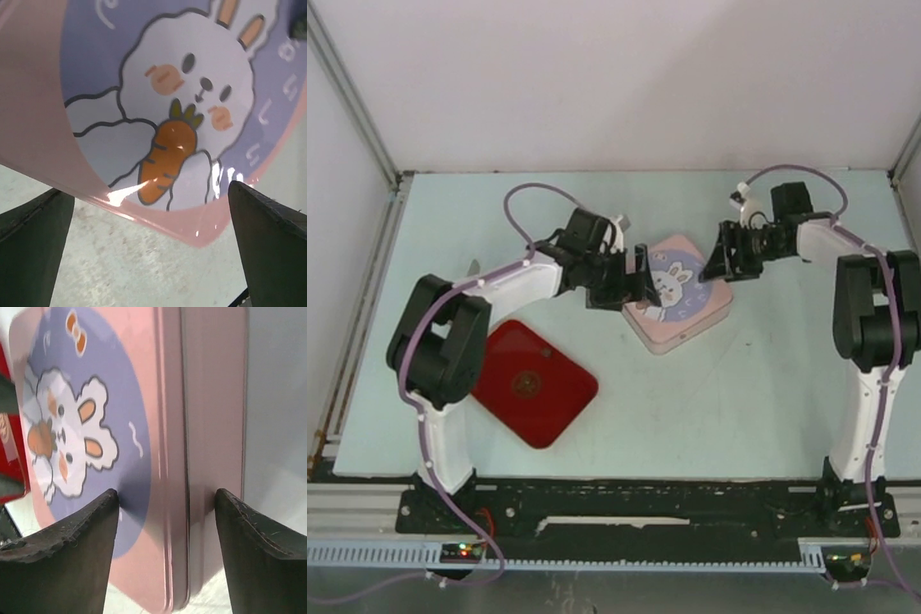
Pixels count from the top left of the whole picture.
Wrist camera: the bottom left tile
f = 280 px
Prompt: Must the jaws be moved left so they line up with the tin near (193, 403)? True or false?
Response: false

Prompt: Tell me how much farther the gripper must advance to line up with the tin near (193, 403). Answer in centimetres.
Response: 1.8

